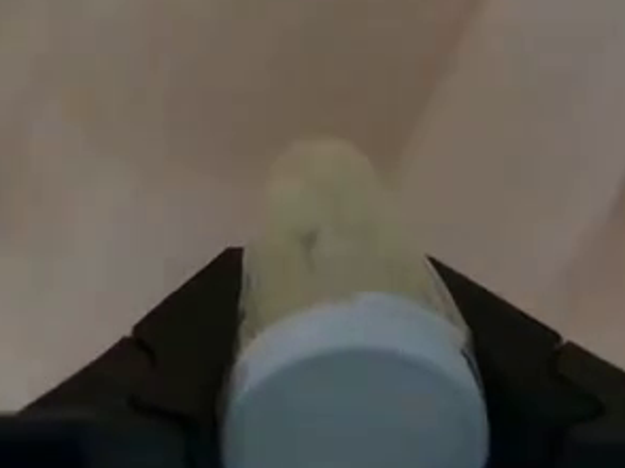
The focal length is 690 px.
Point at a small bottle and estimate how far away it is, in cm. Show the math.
Location: (353, 407)
Endpoints: (239, 342), (466, 342)
Apparent size = 466 - 239 = 227 px
Real size ≈ 2.4 cm
Distance from the camera = focal length × real size / apparent size = 690 × 2.4 / 227 = 7.3 cm
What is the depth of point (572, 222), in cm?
14.9
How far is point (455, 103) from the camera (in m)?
0.14
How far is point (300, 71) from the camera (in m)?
0.13
